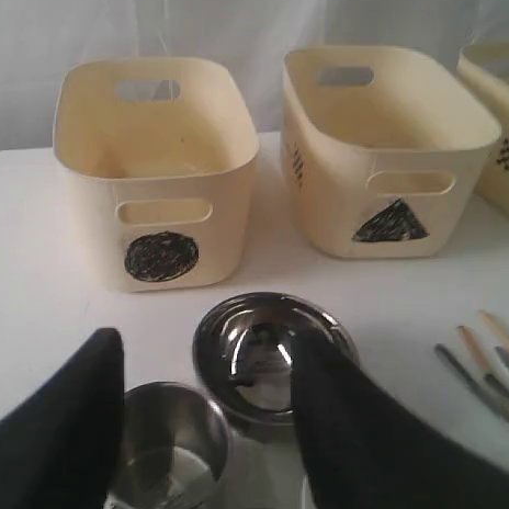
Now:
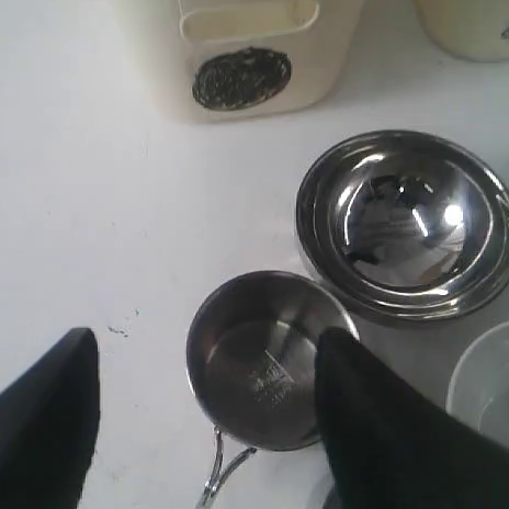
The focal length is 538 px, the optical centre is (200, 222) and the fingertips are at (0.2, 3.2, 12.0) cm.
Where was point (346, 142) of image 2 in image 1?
[231, 299]
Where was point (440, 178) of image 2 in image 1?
[296, 323]
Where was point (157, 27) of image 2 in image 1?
[98, 212]
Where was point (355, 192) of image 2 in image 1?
[241, 337]
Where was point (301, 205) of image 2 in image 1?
[196, 342]
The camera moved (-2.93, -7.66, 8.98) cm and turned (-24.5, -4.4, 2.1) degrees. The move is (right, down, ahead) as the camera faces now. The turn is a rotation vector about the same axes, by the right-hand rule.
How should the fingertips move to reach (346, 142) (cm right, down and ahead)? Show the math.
In image 1: (231, 299)
Lens distortion: small
Corrected for the turn = (231, 299) rotated by (24.5, 4.4, -2.1) degrees = (274, 62)
Disparity in y = 62 - 142 = -80 px
Pixels from centre = 62 - 222 = -160 px
Depth = (focal length × move down - pixels from centre × move ahead) / disparity = (538 × (-7.66) - (-160) × 8.98) / (-80) = (-4121.08 - (-1436.8)) / (-80) = -2684.28 / (-80) = 33.6 cm
Right of the camera = (x - centre x) × depth / focal length = (346 - 200) × 33.6 / 538 = 9.1 cm
Down from the camera = (y - centre y) × depth / focal length = (142 - 222) × 33.6 / 538 = -5.0 cm
From the fingertips = (right, down, depth) - fingertips = (9.1, -5.0, 33.6) - (0.2, 3.2, 12.0) = (8.9, -8.2, 21.6) cm
If I closed now, would that point be between the fingertips? no
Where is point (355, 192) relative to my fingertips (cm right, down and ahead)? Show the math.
In image 1: (241, 337)
Lens distortion: small
Corrected for the turn = (241, 337) rotated by (24.5, 4.4, -2.1) degrees = (284, 101)
Disparity in y = 101 - 192 = -91 px
Pixels from centre = 101 - 222 = -121 px
Depth = (focal length × move down - pixels from centre × move ahead) / disparity = (538 × (-7.66) - (-121) × 8.98) / (-91) = (-4121.08 - (-1086.58)) / (-91) = -3034.5 / (-91) = 33.3 cm
Right of the camera = (x - centre x) × depth / focal length = (355 - 200) × 33.3 / 538 = 9.6 cm
Down from the camera = (y - centre y) × depth / focal length = (192 - 222) × 33.3 / 538 = -1.9 cm
From the fingertips = (right, down, depth) - fingertips = (9.6, -1.9, 33.3) - (0.2, 3.2, 12.0) = (9.4, -5.1, 21.3) cm
If I closed now, would that point be between the fingertips? no
